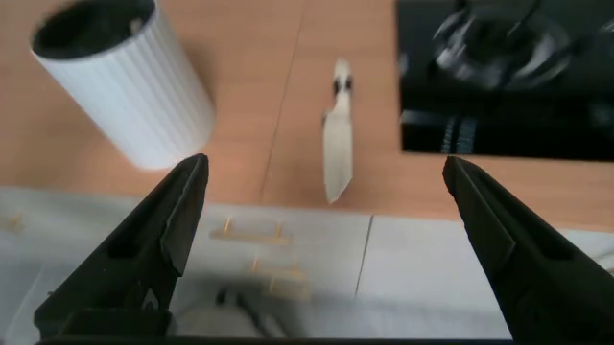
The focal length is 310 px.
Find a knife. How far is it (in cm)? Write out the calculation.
Location: (337, 143)
Edge pixels: (322, 131), (352, 131)
Apparent span = 352 - 322 = 30 px
True span ~ 4.4 cm
Distance from the camera = focal length * true span / apparent span = 310 * 4.4 / 30 = 45.5 cm
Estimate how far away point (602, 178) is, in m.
0.401
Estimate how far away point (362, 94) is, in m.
0.511
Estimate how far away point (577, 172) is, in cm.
40.8
